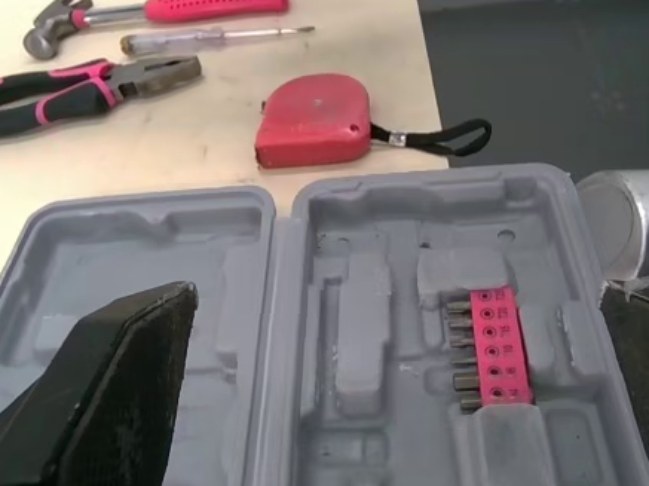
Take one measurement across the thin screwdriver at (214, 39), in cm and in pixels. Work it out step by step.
True size ~ 12.2 cm
Edges: (122, 47), (310, 32)
Apparent size = sqrt((310 - 122)**2 + (47 - 32)**2) = 189 px
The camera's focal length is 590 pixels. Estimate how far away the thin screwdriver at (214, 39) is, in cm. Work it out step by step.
Distance from the camera = focal length * true size / apparent size = 590 * 12.2 / 189 = 38.1 cm
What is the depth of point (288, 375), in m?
0.20
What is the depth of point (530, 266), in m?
0.23
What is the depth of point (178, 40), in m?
0.37
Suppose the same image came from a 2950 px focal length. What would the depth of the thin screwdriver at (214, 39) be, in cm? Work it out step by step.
Distance from the camera = focal length * true size / apparent size = 2950 * 12.2 / 189 = 190.4 cm
